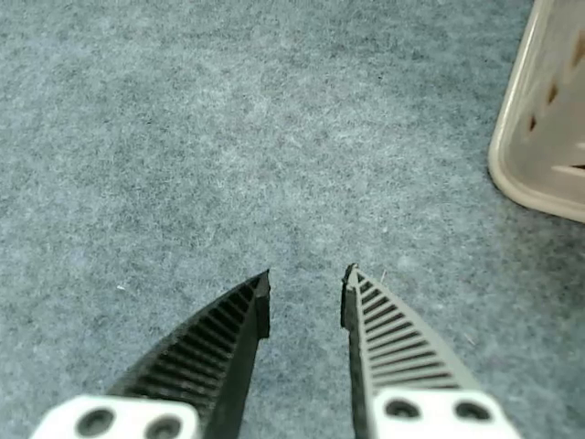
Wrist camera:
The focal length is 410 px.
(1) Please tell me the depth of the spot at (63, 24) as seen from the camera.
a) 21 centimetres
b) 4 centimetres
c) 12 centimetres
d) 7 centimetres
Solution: a
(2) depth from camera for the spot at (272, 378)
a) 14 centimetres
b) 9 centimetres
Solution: a
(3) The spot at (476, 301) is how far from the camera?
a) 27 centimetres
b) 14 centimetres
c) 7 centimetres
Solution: b
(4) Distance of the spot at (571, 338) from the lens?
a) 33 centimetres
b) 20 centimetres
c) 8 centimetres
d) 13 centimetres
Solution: d
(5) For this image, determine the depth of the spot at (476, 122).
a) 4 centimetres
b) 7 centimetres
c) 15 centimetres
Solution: c
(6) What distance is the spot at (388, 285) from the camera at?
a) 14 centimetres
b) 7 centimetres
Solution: a
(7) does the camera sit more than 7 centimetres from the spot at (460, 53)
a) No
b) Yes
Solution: b
